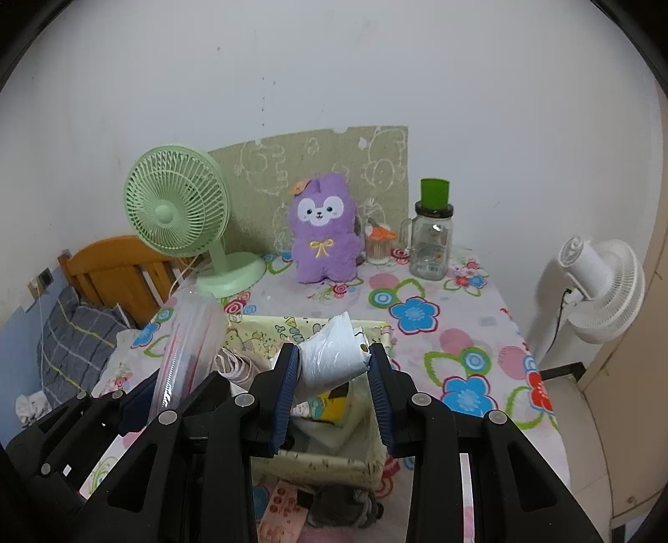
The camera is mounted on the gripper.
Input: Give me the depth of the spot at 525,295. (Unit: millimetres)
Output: Around 622 millimetres
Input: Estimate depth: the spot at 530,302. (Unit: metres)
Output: Around 0.633 metres
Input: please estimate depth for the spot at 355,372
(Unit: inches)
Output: Around 4.3 inches
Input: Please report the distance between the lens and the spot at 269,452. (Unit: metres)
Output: Around 0.064 metres
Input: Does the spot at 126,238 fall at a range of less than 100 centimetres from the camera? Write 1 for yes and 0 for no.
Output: 1
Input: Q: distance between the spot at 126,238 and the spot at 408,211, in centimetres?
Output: Around 83.2 centimetres
